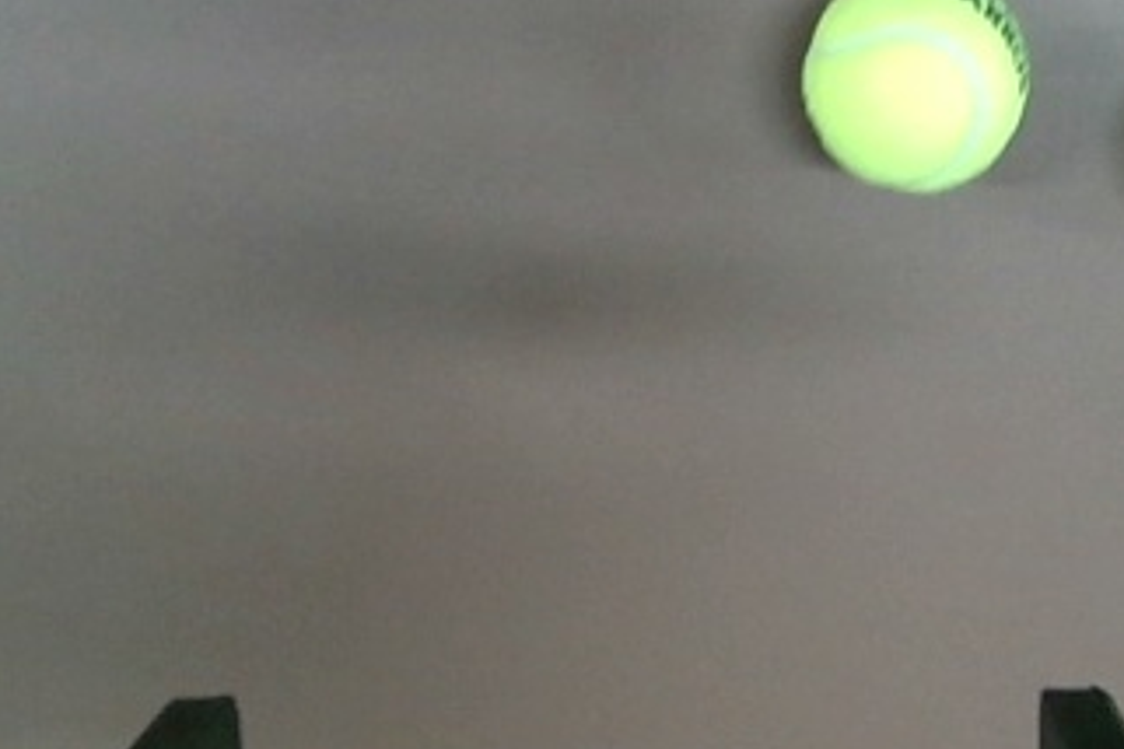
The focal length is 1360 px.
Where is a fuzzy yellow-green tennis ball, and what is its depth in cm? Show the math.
Position in the image: (915, 71)
Opposite edges: (803, 77), (1027, 77)
Span in the image = 1027 - 803 = 224 px
Physical span ~ 6.5 cm
Distance from the camera = focal length * physical span / span in the image = 1360 * 6.5 / 224 = 39.5 cm
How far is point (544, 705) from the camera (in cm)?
49.8
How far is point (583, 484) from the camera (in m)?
0.478
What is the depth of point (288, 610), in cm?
49.6
